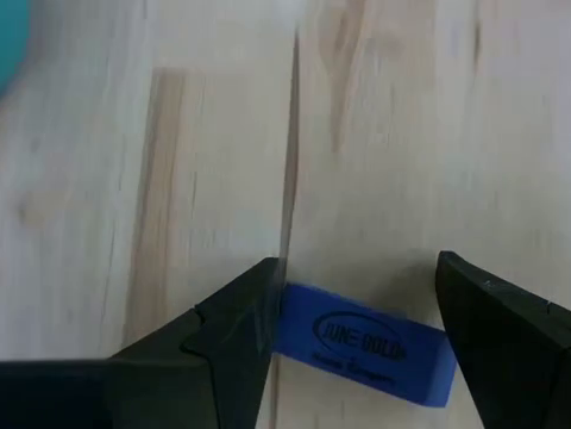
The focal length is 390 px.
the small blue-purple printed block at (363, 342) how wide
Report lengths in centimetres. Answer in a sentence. The estimated width of the small blue-purple printed block at (363, 342) is 1.7 cm.
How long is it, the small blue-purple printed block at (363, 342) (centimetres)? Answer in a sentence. The longest measurement of the small blue-purple printed block at (363, 342) is around 4.5 cm.
